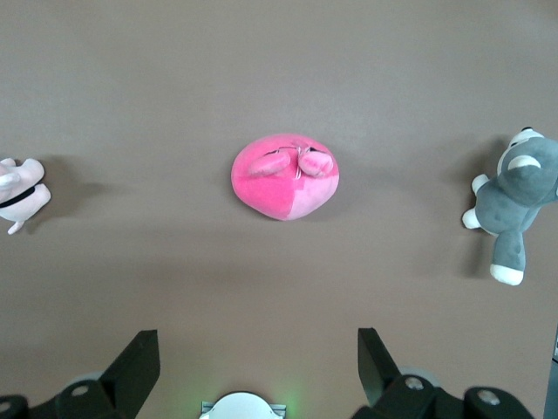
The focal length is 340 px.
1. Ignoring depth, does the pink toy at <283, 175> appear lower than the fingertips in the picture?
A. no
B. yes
A
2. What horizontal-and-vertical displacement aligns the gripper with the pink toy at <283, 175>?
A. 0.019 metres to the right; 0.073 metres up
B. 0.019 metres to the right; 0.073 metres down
A
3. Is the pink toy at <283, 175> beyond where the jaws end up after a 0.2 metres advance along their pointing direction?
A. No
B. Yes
B
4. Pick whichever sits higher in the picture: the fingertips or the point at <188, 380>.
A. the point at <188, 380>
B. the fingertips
B
